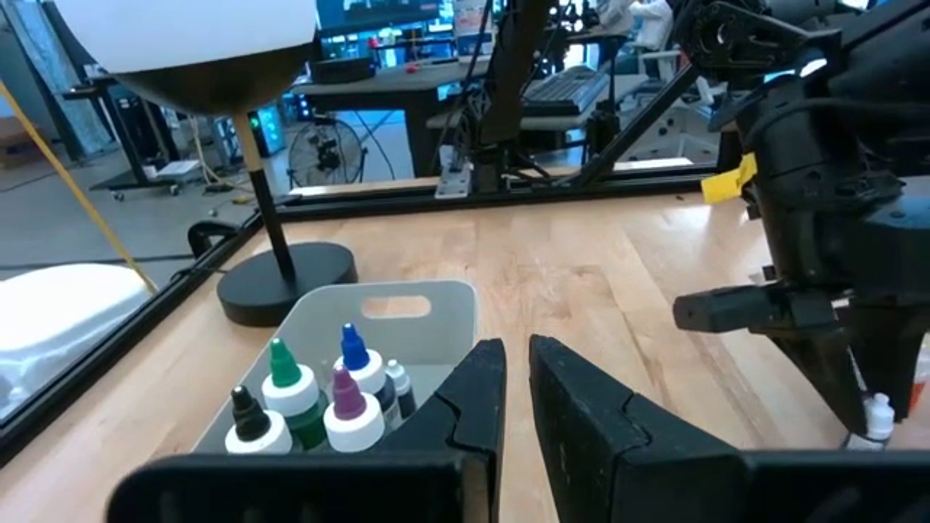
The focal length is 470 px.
Q1. To drag the white bottle at pixel [879, 413] away from the white cap at pixel [356, 433], should I pull it rightward in the picture?
A1. yes

Q2. For an observer opposite the camera and looking at it, does the white bottle at pixel [879, 413] appear to the right of the white cap at pixel [356, 433]?
A2. no

